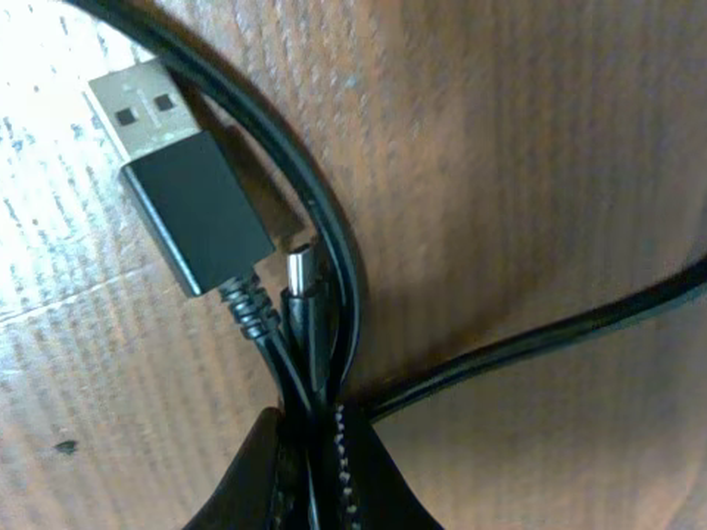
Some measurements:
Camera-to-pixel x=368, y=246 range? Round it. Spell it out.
Three inches.
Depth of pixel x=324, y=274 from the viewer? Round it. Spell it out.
Three inches.
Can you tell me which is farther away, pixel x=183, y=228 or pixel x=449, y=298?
Pixel x=449, y=298.
